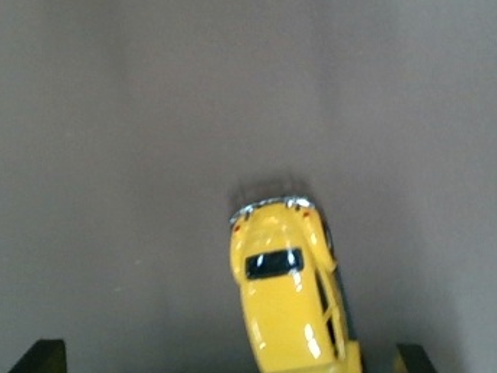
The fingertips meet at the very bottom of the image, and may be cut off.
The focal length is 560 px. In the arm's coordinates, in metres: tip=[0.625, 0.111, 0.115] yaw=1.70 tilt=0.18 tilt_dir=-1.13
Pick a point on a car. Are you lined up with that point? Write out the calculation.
Car: at (283, 258)
Going straight down, the gripper lands at: (276, 261)
Error right in the picture ~ 0.003 m
Error up in the picture ~ 0.002 m
Picture right, in the arm's axes = (cos(yaw), sin(yaw)) = (cos(1.70), sin(1.70)) = (-0.129, 0.992)
Picture up, in the arm's axes = (-sin(yaw), cos(yaw)) = (-0.992, -0.129)
Move = error right * picture right + error up * picture up = 0.003 * (-0.129, 0.992) + 0.002 * (-0.992, -0.129) = (-0.002, 0.003) m
Target = tip + move = (0.625, 0.111) + (-0.002, 0.003) = (0.623, 0.114) m
Distance to move = sqrt((-0.002)**2 + 0.003**2) = 0.004 m
Lined up (within 0.02 m)? 0.004 < 0.02, so yes
